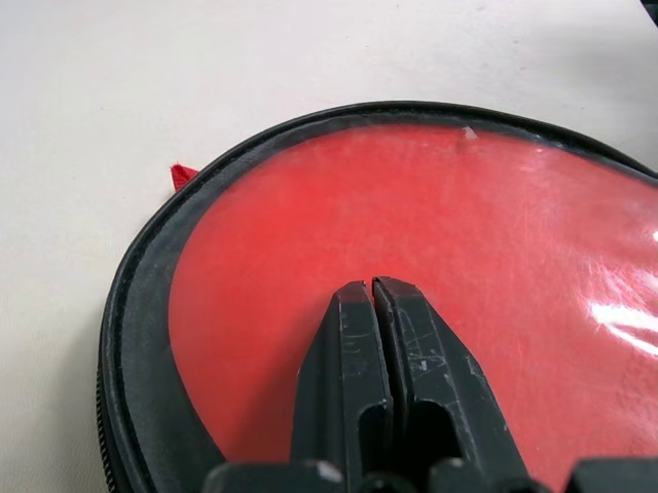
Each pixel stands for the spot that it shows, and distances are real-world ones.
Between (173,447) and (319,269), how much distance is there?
2.36 inches

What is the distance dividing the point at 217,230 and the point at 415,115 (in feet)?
0.291

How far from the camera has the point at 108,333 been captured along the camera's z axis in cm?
9.8

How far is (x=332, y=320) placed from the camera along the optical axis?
3.12 inches

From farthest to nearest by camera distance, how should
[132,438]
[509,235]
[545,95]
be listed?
[545,95], [509,235], [132,438]

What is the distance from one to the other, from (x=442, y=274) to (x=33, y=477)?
0.401 feet

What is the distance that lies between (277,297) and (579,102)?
0.222 metres

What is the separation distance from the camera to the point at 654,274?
120 millimetres

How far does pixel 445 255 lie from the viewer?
0.127m

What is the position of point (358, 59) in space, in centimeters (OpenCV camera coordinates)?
(1.9, -12.5, 26.5)

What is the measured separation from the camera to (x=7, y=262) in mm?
154

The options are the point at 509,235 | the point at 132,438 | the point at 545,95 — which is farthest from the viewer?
the point at 545,95

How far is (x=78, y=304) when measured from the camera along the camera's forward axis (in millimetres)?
142

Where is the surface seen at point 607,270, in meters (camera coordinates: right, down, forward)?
(0.084, 0.007, 0.121)

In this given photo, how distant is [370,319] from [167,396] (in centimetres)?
5.4

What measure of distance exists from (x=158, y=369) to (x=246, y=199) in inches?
2.46

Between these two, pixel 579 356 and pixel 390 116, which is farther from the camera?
pixel 390 116

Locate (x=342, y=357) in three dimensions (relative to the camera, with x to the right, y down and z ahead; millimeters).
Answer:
(2, 18, 67)

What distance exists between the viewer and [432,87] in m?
0.246

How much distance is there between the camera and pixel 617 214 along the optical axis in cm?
13.9

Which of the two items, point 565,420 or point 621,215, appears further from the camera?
point 621,215

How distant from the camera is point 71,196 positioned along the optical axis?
17.7 cm

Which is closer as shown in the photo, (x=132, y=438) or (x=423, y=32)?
(x=132, y=438)
